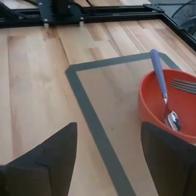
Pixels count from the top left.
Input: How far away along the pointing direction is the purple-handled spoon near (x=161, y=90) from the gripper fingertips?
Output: about 0.220 meters
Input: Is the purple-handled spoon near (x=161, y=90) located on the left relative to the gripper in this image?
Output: no
